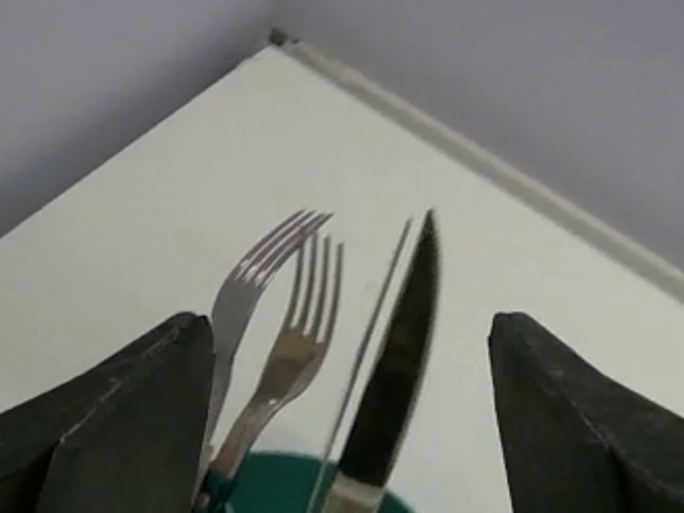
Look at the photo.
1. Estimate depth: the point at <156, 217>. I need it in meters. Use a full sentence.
Seen from the camera, the point at <156, 217> lies at a depth of 0.508 m.
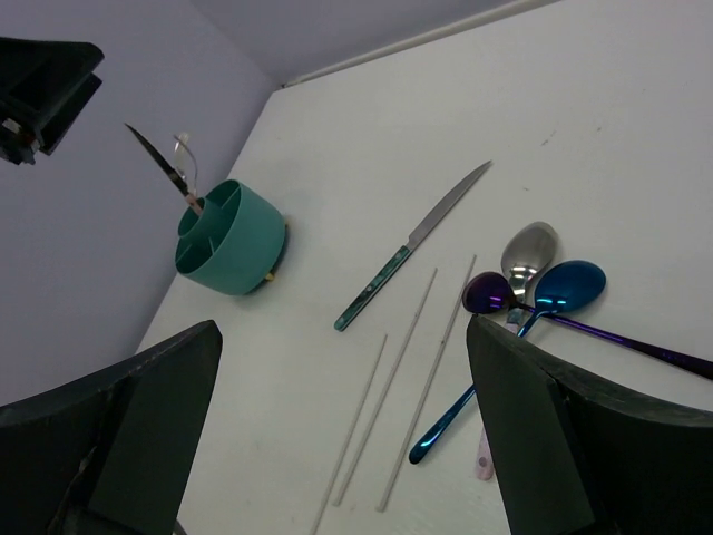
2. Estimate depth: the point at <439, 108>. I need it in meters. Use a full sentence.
Seen from the camera, the point at <439, 108> lies at a depth of 0.536 m.
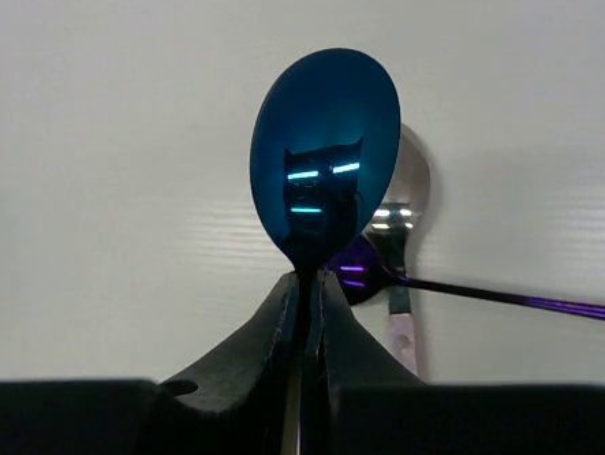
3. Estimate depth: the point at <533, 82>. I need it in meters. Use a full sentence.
Seen from the camera, the point at <533, 82> lies at a depth of 0.244 m.
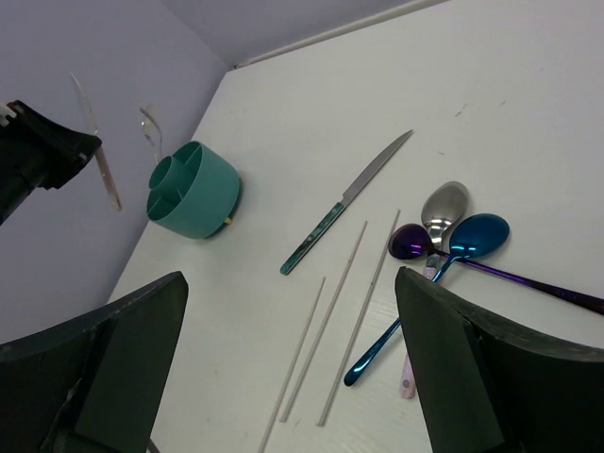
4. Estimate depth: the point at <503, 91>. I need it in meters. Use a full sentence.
Seen from the camera, the point at <503, 91> lies at a depth of 0.379 m.
